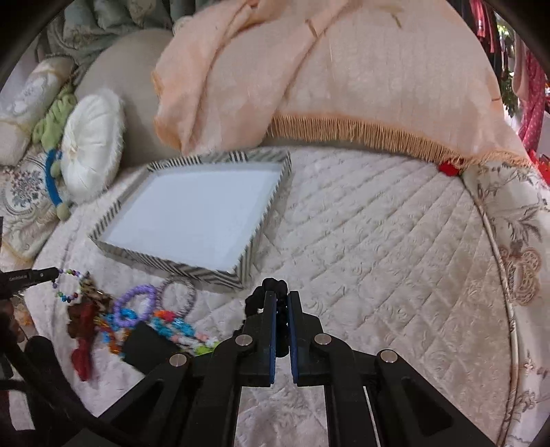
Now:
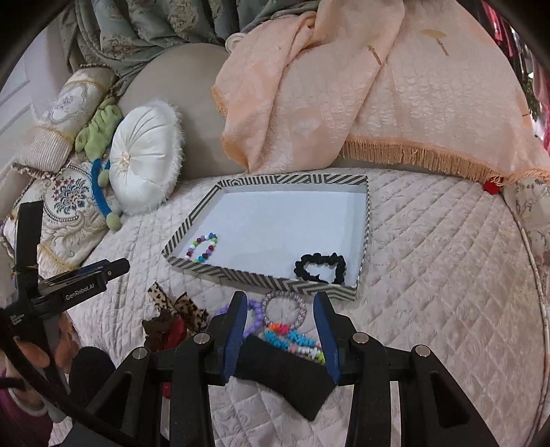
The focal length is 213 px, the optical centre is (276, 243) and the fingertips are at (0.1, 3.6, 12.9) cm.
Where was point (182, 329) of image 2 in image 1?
[89, 313]
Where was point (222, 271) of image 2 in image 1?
[134, 255]
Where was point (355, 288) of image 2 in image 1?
[235, 274]
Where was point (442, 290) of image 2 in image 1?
[363, 282]
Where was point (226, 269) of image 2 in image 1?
[137, 253]
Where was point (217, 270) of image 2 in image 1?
[130, 254]
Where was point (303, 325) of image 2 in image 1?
[191, 313]
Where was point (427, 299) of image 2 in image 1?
[339, 292]
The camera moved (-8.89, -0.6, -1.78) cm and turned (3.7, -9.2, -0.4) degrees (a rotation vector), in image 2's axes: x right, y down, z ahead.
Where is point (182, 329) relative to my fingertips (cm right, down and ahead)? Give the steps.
Same point in image 1: (89, 313)
Lens distortion: too large to triangulate
Estimated depth ≈ 22.3 cm
Right of the camera ≈ -11.3 cm
Down from the camera ≈ 10.3 cm
Offset = (right, down, depth) - fingertips = (-11.3, 10.3, 22.3) - (0.1, 3.6, 12.9) = (-11.4, 6.7, 9.4) cm
Would closing now pinch that exact spot? no
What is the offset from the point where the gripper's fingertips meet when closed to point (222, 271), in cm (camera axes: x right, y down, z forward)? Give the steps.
Same point in image 1: (134, 255)
Lens distortion: too large to triangulate
Estimated depth ≈ 28.7 cm
Right of the camera = (x - centre x) * depth / focal length = (222 - 276) * 28.7 / 213 = -7.3 cm
Down from the camera = (y - centre y) * depth / focal length = (271 - 243) * 28.7 / 213 = 3.8 cm
Offset = (right, down, depth) - fingertips = (-7.3, 3.8, 28.7) - (0.1, 3.6, 12.9) = (-7.4, 0.2, 15.8) cm
Would closing now pinch that exact spot? no
